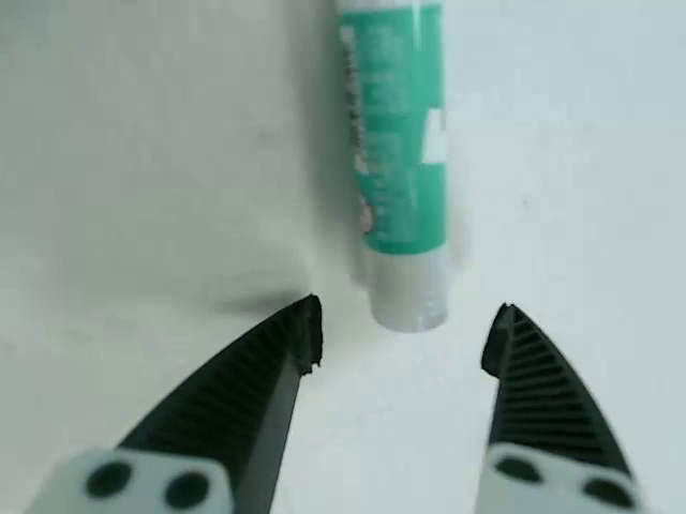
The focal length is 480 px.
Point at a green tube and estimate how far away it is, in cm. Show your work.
Location: (397, 140)
Edge pixels: (352, 167), (444, 163)
Span in pixels = sqrt((444 - 352)^2 + (167 - 163)^2) = 92 px
Real span: about 2.5 cm
Depth = focal length * real span / span in pixels = 480 * 2.5 / 92 = 13.0 cm
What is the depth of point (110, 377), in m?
0.149
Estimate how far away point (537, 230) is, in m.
0.165
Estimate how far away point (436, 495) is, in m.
0.210
